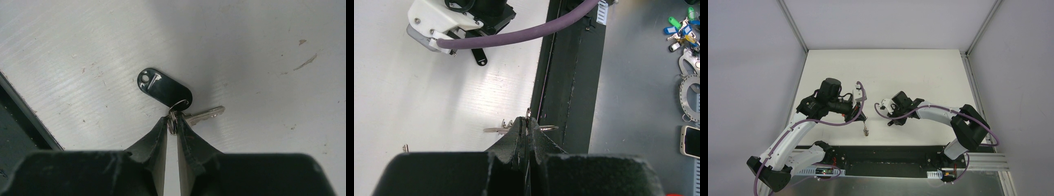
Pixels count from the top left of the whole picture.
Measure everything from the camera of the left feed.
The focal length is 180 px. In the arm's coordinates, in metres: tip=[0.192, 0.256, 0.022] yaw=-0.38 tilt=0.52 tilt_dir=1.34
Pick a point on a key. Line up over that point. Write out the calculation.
Key: pixel (204, 114)
Spot straight below the gripper: (172, 119)
Offset right in the picture ≈ 0.028 m
Offset up in the picture ≈ 0.004 m
Picture right, in the arm's axes = (cos(yaw), sin(yaw)) = (cos(-0.38), sin(-0.38)) = (0.929, -0.371)
Picture up, in the arm's axes = (-sin(yaw), cos(yaw)) = (0.371, 0.929)
Move = offset right · picture right + offset up · picture up = 0.028 · (0.929, -0.371) + 0.004 · (0.371, 0.929) = (0.027, -0.007) m
Goal = tip + move = (0.192, 0.256) + (0.027, -0.007) = (0.219, 0.249) m
Length of the move = √(0.027² + (-0.007)²) = 0.028 m
Already lined up (within 0.02 m)? 0.028 ≥ 0.02, so no
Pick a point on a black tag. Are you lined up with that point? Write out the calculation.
Black tag: pixel (165, 88)
Spot straight below the gripper: (172, 119)
Offset right in the picture ≈ -0.006 m
Offset up in the picture ≈ 0.028 m
Picture right, in the arm's axes = (cos(yaw), sin(yaw)) = (cos(-0.38), sin(-0.38)) = (0.929, -0.371)
Picture up, in the arm's axes = (-sin(yaw), cos(yaw)) = (0.371, 0.929)
Move = offset right · picture right + offset up · picture up = -0.006 · (0.929, -0.371) + 0.028 · (0.371, 0.929) = (0.005, 0.028) m
Goal = tip + move = (0.192, 0.256) + (0.005, 0.028) = (0.197, 0.284) m
Length of the move = √(0.005² + 0.028²) = 0.028 m
Lined up (within 0.02 m)? 0.028 ≥ 0.02, so no
